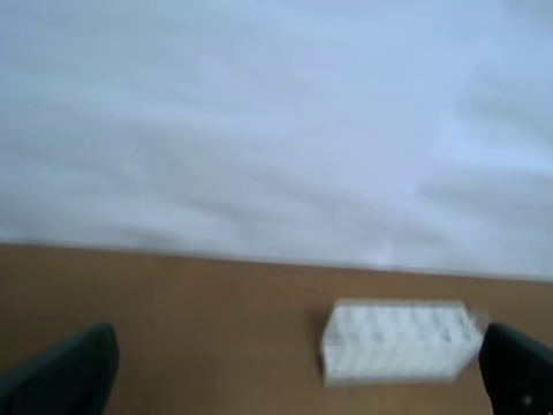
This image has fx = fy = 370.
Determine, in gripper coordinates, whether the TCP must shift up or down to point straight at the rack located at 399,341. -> Down.
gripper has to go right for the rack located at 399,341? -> Yes.
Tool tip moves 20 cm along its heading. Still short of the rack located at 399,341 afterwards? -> Yes.
